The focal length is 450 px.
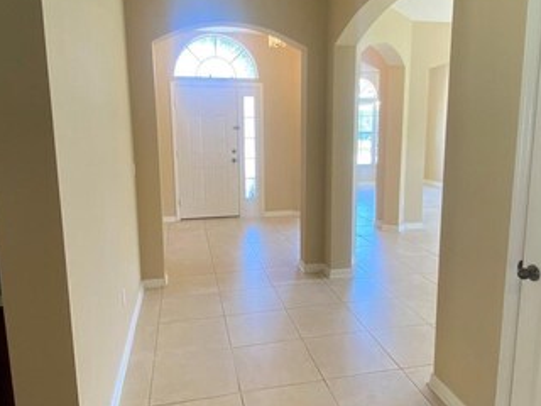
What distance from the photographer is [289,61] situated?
6.50 meters

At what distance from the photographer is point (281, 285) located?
416cm

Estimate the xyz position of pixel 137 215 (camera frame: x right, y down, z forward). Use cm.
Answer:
(-117, 10, 402)

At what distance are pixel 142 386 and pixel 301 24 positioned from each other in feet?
10.2

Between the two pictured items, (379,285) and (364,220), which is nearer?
(379,285)

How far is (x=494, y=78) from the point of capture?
191 cm

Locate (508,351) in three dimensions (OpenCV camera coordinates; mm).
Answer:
(1039, 642, 1929)

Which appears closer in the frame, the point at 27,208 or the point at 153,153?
the point at 27,208

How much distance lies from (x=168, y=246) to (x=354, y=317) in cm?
278

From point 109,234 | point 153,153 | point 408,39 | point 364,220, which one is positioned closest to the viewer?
point 109,234

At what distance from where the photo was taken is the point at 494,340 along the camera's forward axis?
2018 mm

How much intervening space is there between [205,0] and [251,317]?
260cm

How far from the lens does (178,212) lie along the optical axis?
6714 mm

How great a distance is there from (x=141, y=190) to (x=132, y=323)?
1.21 meters

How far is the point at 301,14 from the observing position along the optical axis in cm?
390

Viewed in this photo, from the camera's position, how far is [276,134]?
672cm

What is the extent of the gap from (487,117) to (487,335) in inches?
39.7

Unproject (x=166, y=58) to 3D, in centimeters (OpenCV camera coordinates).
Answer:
(-142, -201, 619)

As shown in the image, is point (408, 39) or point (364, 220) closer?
point (408, 39)

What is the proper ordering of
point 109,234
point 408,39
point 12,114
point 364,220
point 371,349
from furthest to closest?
point 364,220 > point 408,39 > point 371,349 > point 109,234 > point 12,114

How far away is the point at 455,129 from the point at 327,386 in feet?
5.23

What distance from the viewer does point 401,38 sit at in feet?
18.4

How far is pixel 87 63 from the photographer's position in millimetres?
2106
